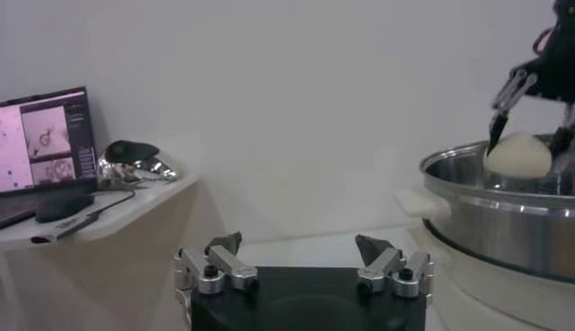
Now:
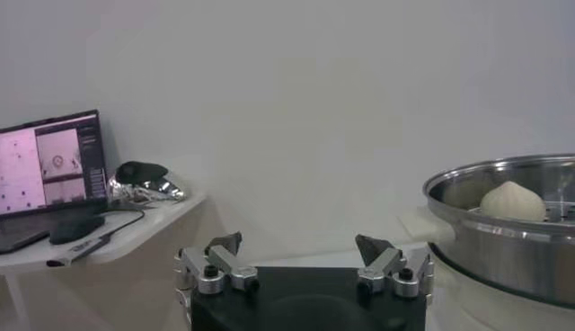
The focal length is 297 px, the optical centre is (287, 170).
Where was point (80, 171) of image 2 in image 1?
[68, 150]
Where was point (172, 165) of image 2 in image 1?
[163, 145]
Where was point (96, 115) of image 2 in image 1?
[84, 92]
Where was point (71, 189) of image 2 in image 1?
[59, 169]
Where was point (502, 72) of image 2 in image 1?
[502, 52]
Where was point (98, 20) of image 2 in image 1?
out of view
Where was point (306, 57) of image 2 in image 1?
[302, 34]
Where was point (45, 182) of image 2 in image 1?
[32, 161]
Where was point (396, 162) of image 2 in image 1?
[392, 144]
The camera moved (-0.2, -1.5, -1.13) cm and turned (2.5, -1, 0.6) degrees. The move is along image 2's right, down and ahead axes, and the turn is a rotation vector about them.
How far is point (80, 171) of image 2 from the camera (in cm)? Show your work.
In image 1: (68, 150)
Lens distortion: small
Without the rotation = (68, 150) rotated by (-2.5, 1, -0.6) degrees = (76, 165)
Parallax in y = 165 − 171 = -6 px, too small to triangulate
Estimated depth ≈ 78.1 cm
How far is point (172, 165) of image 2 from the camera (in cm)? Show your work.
In image 1: (163, 145)
Lens distortion: small
Without the rotation = (163, 145) rotated by (-2.5, 1, -0.6) degrees = (169, 159)
Parallax in y = 159 − 165 = -6 px, too small to triangulate
Estimated depth ≈ 78.3 cm
